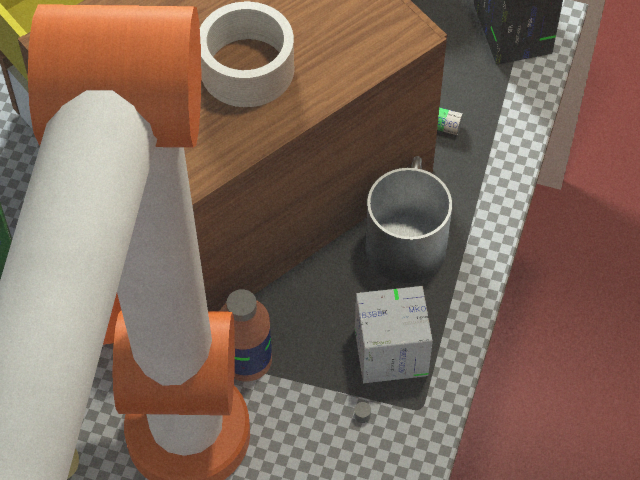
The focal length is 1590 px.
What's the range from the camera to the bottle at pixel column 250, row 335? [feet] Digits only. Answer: 5.3
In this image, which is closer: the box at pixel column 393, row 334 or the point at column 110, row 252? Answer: point at column 110, row 252
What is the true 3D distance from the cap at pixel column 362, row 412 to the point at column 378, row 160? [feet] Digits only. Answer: 0.9
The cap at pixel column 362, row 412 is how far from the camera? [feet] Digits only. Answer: 5.4
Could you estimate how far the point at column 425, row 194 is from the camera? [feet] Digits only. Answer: 5.7
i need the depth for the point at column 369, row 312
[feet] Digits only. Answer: 5.4
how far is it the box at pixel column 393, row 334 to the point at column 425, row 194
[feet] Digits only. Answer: 0.6
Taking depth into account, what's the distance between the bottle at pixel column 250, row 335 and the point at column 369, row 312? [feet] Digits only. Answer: 0.4
